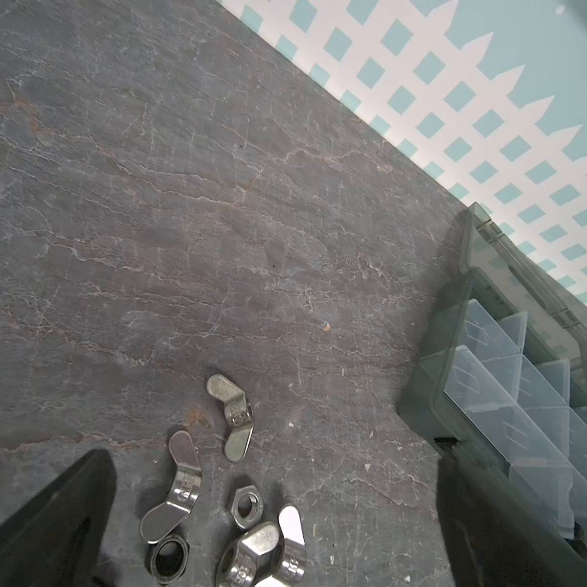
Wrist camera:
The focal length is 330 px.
Approach-axis distance from fingertips to the hex nut located at <246, 505>, please.
A. 4.2 cm
B. 7.1 cm
C. 2.5 cm
B.
For alignment with the hex nut located at <246, 505>, would you move the gripper left or right?
A. left
B. right
A.
What's the vertical misalignment between the gripper heading and the hex nut located at <246, 505>, seen in the wrist cam?
A. down: 13.2 cm
B. up: 13.2 cm
A.
